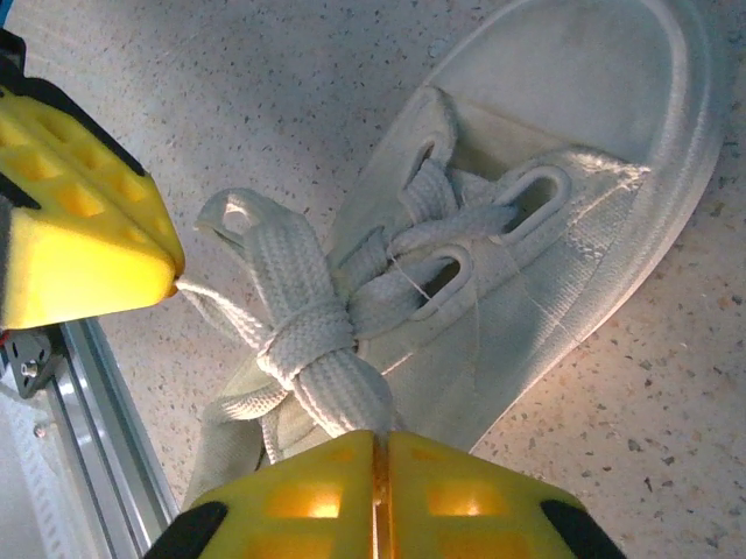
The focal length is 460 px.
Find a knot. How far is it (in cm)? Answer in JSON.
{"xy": [319, 331], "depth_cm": 11.0}
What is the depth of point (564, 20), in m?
0.116
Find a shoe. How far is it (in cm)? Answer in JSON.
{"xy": [540, 174], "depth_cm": 11.4}
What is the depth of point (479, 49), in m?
0.131
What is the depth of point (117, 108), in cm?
33.4
